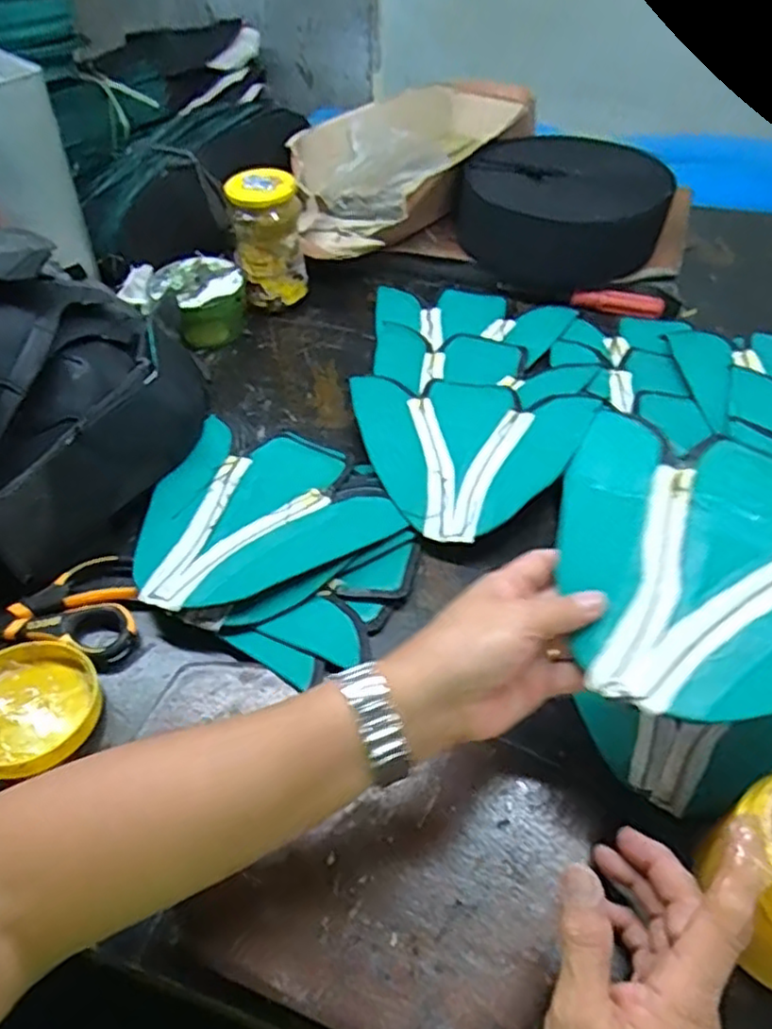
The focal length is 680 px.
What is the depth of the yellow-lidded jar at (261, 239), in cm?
72.6
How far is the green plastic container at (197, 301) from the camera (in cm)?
75.1
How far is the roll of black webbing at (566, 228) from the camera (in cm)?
74.5
